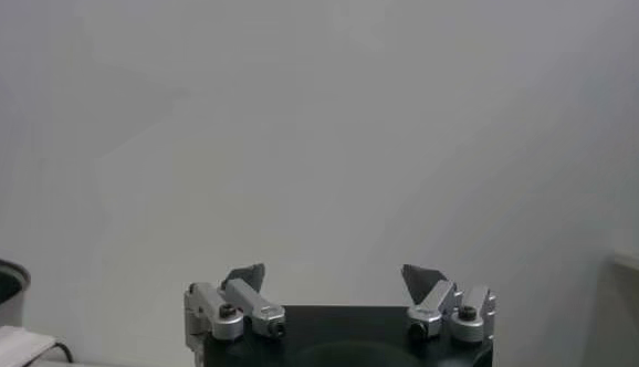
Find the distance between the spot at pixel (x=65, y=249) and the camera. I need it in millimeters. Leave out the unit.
599
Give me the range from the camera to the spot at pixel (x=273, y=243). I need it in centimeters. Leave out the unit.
57.9
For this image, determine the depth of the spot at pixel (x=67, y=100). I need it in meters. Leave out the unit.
0.595
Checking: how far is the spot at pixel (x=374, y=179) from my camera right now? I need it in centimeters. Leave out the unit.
56.3
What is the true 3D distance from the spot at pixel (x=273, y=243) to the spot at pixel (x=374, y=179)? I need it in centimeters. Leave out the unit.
18.7
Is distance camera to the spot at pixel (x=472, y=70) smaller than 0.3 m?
no
